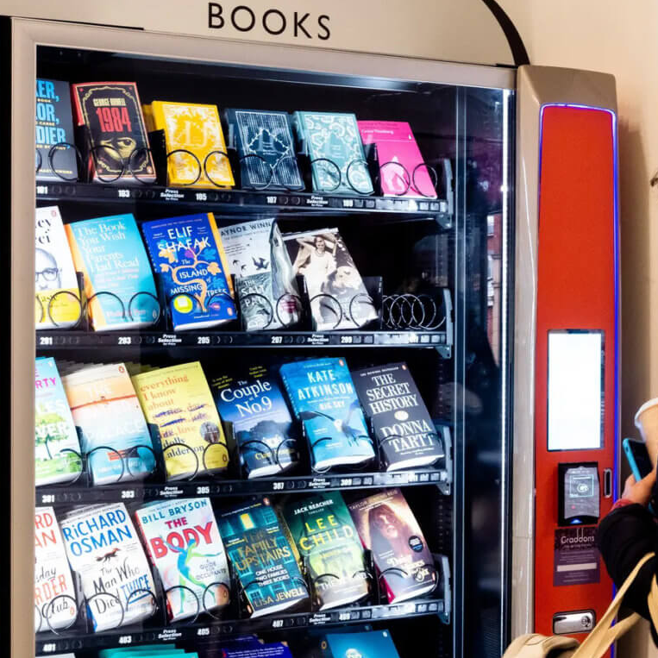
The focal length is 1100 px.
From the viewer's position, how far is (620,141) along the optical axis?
277cm

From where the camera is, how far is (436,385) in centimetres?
280

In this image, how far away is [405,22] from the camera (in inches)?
107

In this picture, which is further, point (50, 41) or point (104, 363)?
point (104, 363)

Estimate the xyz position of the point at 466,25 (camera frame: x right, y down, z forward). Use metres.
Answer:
(0.36, -0.78, 2.81)

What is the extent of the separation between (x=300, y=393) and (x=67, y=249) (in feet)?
2.20

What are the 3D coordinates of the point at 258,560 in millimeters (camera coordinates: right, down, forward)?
(-166, 544, 2588)

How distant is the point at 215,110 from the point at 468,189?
2.07 ft

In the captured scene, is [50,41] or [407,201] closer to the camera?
[50,41]

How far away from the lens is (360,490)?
2.83 meters

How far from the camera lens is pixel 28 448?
2.05m

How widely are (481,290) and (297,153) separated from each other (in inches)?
21.6

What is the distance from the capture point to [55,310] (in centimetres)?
231

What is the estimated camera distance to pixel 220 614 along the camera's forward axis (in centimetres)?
248

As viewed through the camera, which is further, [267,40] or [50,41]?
[267,40]

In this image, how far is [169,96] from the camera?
2.63 meters

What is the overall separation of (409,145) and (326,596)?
1.12m

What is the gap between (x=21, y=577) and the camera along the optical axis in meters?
2.04

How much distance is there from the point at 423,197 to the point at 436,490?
2.48ft

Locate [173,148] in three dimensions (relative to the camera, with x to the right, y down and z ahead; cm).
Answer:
(-35, -40, 246)

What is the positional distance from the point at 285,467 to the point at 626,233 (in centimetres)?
105
